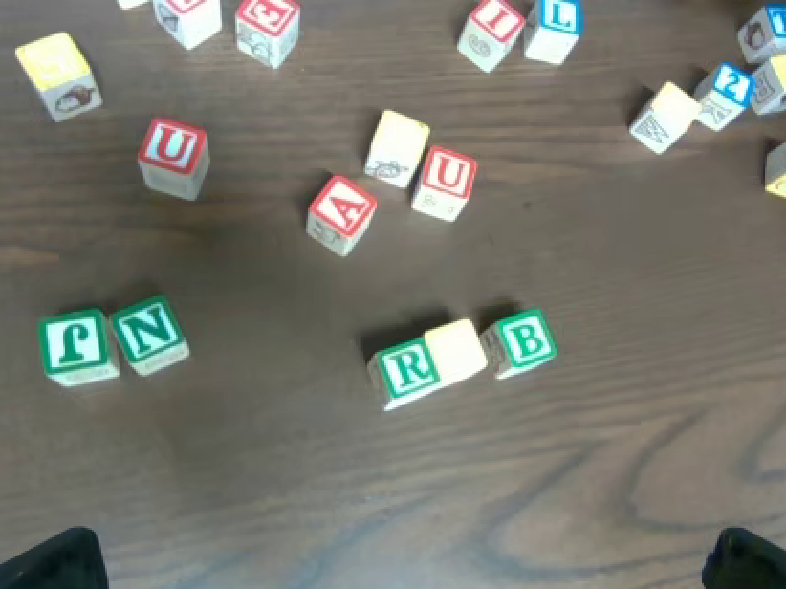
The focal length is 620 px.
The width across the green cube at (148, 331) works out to 30 mm.
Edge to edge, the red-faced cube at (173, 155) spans 37 mm.
